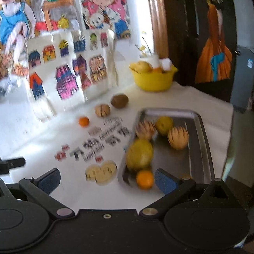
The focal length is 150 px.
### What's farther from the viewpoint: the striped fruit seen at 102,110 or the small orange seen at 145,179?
The striped fruit

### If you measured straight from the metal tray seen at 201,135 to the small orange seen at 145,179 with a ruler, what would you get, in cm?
Around 21.7 cm

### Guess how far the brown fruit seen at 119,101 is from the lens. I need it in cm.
Around 49.8 cm

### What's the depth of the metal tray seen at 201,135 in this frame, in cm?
Around 33.5 cm

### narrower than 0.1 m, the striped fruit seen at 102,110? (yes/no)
Yes

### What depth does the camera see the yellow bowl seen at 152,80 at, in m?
Around 0.533 m

